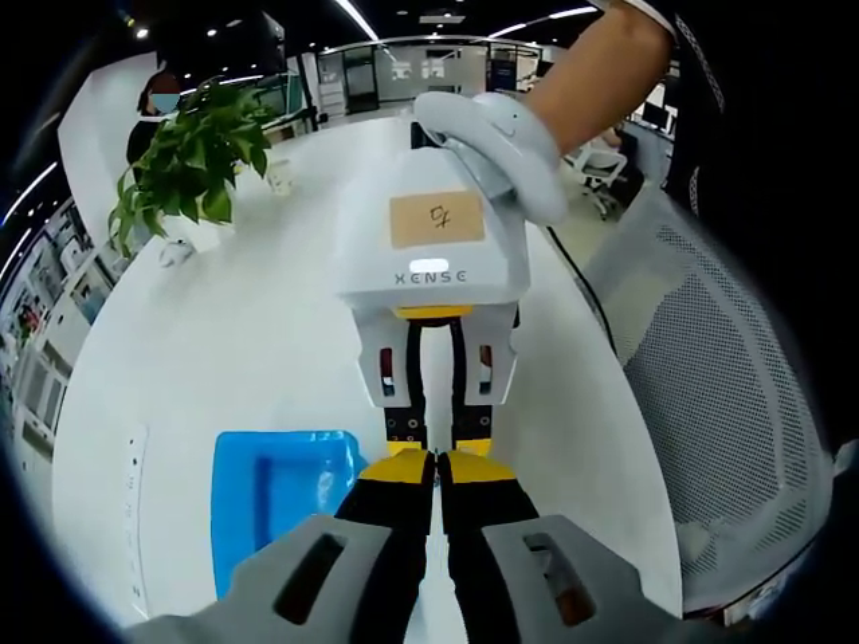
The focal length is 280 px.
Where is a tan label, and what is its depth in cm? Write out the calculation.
Position in the image: (439, 218)
Edges: (391, 223), (482, 214)
Apparent span = sqrt((482 - 391)^2 + (223 - 214)^2) = 91 px
True span: about 2.5 cm
Distance from the camera = focal length * true span / apparent span = 280 * 2.5 / 91 = 7.7 cm
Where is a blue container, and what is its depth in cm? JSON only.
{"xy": [275, 479], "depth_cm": 18.6}
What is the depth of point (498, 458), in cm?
20.1
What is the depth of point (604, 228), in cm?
171.3
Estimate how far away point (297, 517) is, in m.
0.166
